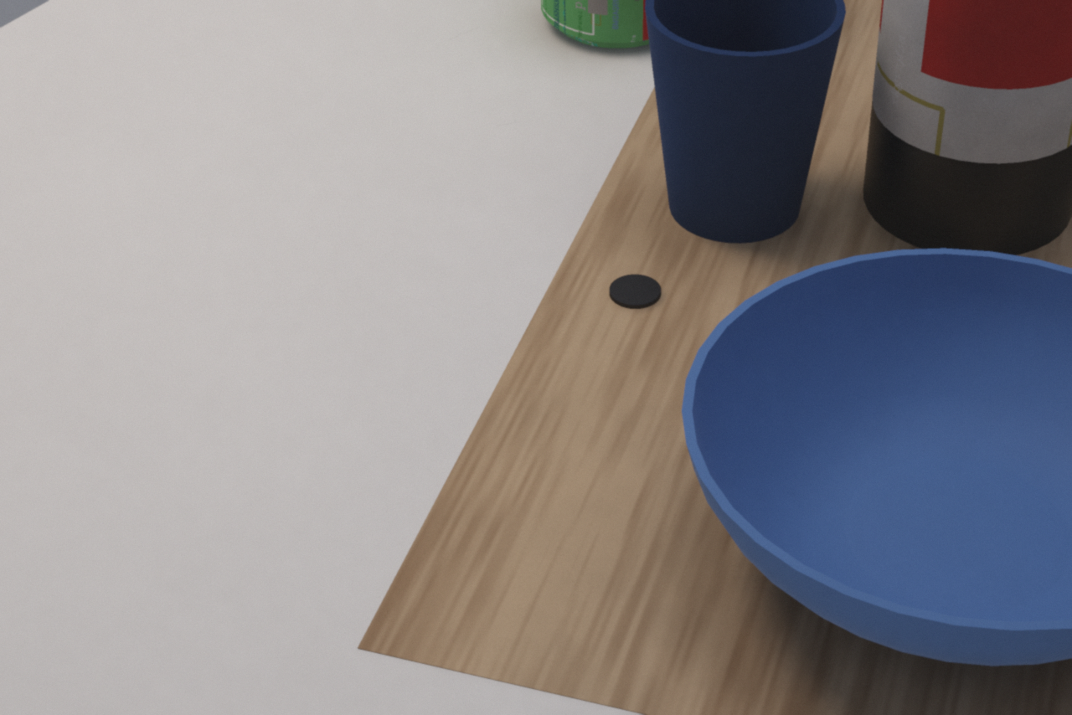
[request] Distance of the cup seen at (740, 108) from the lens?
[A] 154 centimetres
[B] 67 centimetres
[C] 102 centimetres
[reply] B
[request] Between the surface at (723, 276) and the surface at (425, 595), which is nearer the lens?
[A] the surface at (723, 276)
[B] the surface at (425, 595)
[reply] B
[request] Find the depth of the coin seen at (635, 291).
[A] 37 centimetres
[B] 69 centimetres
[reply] B
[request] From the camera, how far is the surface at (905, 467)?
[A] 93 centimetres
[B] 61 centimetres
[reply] B
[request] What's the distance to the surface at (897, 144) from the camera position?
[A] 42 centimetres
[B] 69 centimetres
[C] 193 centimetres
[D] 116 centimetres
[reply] B
